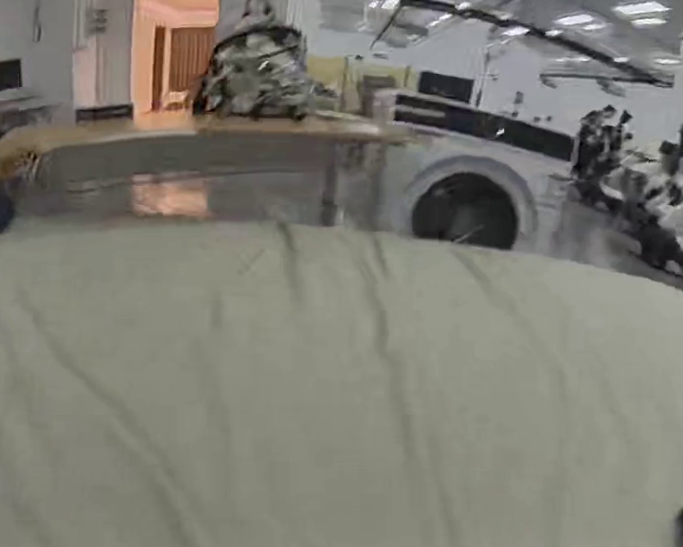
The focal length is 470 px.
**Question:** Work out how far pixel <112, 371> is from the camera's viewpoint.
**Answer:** 382mm

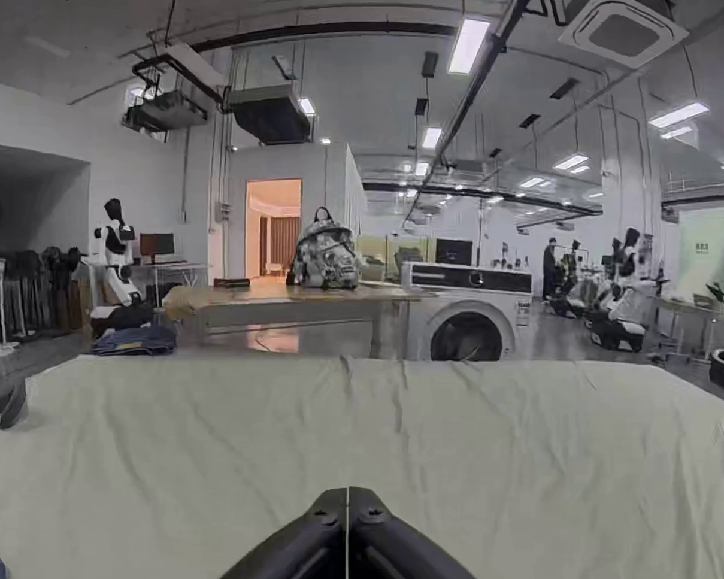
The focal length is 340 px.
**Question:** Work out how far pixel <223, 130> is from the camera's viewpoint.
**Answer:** 5944mm

